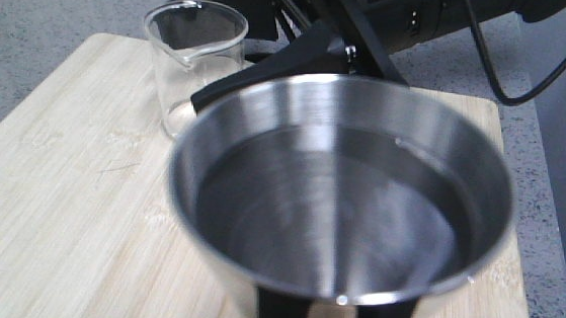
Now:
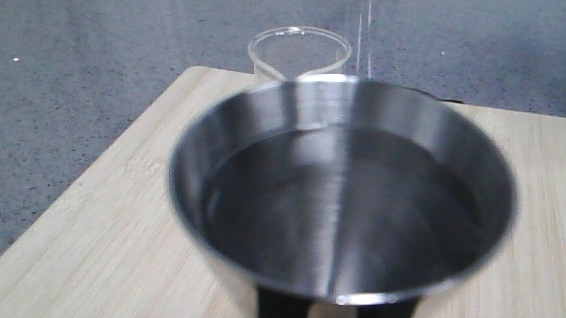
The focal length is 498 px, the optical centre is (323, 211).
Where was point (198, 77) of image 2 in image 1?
[103, 45]
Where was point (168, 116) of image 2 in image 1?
[68, 87]
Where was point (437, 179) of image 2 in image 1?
moved
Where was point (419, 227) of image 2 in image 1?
moved
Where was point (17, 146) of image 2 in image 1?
out of view
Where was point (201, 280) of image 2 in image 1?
[96, 257]
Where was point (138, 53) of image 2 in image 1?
[41, 15]
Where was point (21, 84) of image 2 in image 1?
out of view
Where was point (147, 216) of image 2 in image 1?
[41, 193]
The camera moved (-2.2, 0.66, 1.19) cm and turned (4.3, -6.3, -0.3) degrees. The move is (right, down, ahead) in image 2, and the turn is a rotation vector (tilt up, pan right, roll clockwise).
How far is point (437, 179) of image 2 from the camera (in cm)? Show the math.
Same point in image 1: it moved, so can't triangulate
Depth by eye ≈ 10.2 cm
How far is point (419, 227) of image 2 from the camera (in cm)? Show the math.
Same point in image 1: it moved, so can't triangulate
Depth by eye ≈ 10.8 cm
